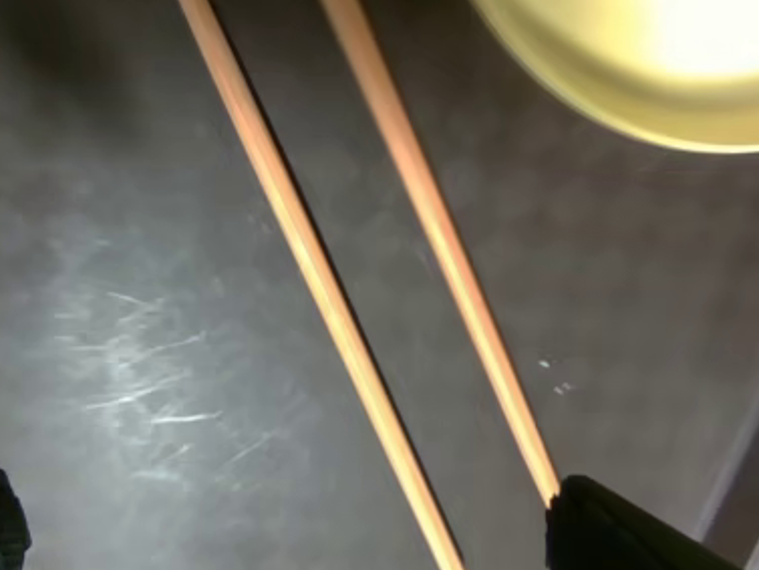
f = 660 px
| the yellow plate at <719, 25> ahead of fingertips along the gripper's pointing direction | 10.7 centimeters |
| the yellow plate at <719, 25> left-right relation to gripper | Right |
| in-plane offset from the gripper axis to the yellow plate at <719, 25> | 11.2 centimeters to the right and 5.7 centimeters up |
